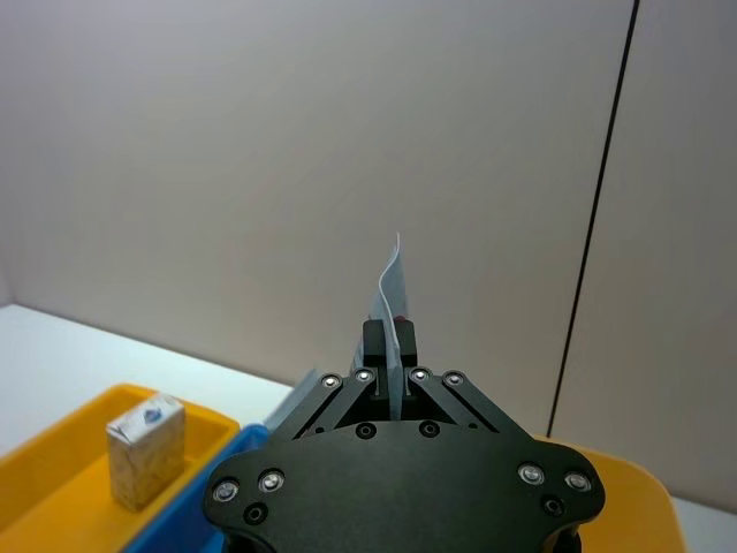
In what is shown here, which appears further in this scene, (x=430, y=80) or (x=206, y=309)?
(x=206, y=309)

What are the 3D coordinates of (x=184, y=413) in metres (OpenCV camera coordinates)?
(-0.176, 0.132, 0.427)

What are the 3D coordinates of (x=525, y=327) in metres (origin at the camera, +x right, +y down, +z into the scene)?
(0.162, 0.057, 0.473)

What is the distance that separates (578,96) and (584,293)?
18.2 centimetres

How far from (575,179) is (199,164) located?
425mm

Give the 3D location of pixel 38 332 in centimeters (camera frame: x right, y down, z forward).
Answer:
(-51.8, 9.1, 69.8)

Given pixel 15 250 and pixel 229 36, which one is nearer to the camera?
pixel 229 36

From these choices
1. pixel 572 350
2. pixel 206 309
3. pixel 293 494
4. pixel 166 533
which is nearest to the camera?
pixel 293 494

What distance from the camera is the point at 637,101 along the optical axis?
370mm

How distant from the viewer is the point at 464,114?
16.78 inches

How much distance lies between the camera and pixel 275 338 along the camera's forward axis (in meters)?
0.608

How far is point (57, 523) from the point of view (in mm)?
405

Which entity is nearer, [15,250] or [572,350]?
[572,350]

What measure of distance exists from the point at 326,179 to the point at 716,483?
1.669 ft

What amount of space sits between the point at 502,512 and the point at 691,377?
43.0 cm

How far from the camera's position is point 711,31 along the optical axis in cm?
33.8

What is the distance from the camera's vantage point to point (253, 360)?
25.12 inches

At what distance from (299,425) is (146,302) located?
2.100 ft

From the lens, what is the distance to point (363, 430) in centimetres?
12.2

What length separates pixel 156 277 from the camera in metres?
0.655

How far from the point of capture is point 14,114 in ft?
2.123

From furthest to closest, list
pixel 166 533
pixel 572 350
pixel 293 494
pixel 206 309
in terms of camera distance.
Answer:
pixel 206 309, pixel 572 350, pixel 166 533, pixel 293 494

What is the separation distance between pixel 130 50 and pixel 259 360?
1.388 ft
